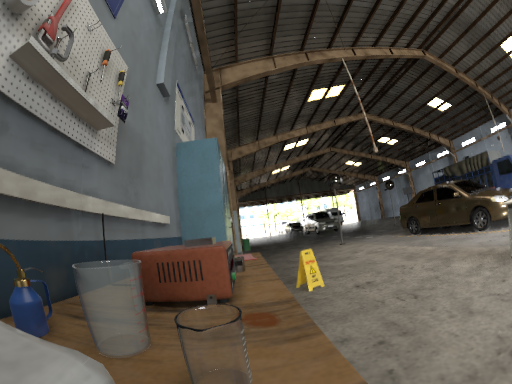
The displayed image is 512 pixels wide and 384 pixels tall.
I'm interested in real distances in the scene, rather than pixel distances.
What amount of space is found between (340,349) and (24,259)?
1883 millimetres

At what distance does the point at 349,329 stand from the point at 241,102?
742.3cm

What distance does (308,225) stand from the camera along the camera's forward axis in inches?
715.30

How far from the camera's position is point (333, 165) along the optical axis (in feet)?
74.698

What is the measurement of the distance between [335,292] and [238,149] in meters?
9.296

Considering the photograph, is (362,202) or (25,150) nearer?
(25,150)

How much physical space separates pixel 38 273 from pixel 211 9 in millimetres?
4917

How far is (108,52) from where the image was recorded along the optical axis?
2.426 ft

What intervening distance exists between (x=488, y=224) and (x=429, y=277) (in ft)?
10.232

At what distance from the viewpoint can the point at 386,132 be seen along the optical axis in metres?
13.847

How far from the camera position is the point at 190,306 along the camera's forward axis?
493mm

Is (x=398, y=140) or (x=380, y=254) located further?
(x=398, y=140)

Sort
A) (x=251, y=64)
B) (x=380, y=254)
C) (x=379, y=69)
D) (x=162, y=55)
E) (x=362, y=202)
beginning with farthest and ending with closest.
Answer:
(x=362, y=202)
(x=379, y=69)
(x=251, y=64)
(x=380, y=254)
(x=162, y=55)

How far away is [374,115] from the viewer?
11.919m

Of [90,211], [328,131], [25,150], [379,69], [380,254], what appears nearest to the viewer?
[25,150]

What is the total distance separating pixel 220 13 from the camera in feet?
11.669

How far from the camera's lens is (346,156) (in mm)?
19759

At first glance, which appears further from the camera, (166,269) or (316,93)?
(316,93)

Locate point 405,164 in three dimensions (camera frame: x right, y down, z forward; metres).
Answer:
(14.546, -2.676, 18.141)

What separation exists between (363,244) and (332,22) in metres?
6.800

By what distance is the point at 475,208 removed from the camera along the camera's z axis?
3.533 metres

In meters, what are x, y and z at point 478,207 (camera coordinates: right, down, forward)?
(5.495, 0.383, 3.509)

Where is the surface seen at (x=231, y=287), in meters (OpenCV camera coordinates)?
(-0.061, 0.238, 0.516)
